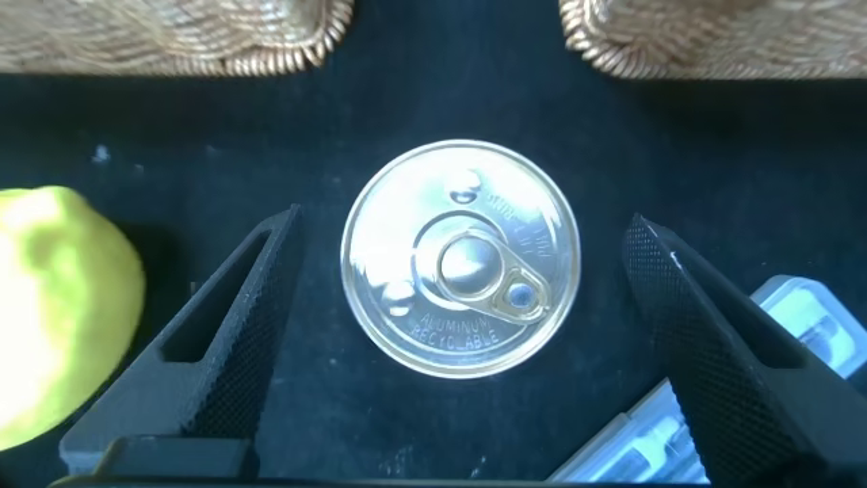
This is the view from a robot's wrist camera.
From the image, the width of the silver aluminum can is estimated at 2.6 in.
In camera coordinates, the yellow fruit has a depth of 4.5 in.
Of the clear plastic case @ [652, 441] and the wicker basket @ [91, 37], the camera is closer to the wicker basket.
